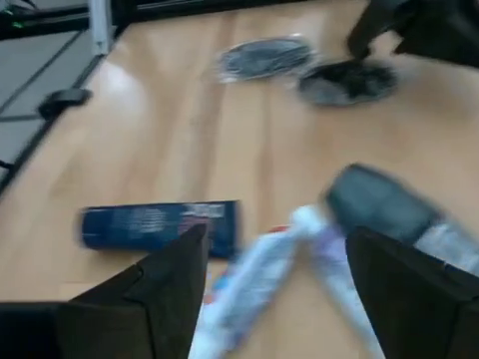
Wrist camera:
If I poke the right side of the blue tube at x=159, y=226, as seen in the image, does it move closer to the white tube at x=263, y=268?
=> no
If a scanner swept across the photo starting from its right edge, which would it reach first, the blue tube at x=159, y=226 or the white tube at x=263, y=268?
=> the white tube
